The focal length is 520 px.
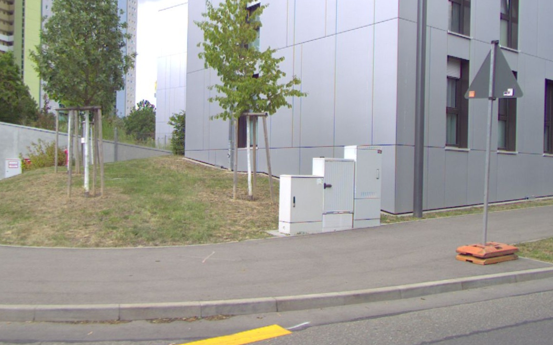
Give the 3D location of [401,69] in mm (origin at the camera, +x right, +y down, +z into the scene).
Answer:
(2844, -2303, 12458)

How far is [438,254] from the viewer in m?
7.82

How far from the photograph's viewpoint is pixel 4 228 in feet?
27.3

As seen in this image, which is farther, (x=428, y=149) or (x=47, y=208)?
(x=428, y=149)

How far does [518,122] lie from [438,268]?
10911 millimetres

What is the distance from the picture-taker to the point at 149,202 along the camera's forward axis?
10.2 meters

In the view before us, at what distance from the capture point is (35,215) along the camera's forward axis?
9.11 metres

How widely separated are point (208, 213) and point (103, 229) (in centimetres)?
219

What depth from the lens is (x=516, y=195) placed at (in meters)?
16.1

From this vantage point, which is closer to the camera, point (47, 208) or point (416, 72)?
point (47, 208)

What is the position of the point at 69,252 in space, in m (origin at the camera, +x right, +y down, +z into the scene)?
(-2.85, 1.06, 6.81)

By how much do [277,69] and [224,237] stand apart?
17.6ft

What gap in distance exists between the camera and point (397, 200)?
40.8 ft

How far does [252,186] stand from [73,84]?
4760 millimetres

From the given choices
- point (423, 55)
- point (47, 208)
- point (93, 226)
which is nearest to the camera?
point (93, 226)

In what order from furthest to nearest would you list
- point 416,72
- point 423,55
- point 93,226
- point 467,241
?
point 423,55 > point 416,72 > point 93,226 > point 467,241

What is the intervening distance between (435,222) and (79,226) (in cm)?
671

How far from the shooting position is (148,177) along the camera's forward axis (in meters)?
13.0

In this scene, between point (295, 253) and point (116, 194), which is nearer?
point (295, 253)

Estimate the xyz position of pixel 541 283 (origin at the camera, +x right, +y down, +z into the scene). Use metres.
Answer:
(3.24, 1.32, 6.91)

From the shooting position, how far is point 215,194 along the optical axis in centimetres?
1142

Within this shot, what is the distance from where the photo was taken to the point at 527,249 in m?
8.63

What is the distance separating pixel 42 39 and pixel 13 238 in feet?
14.8
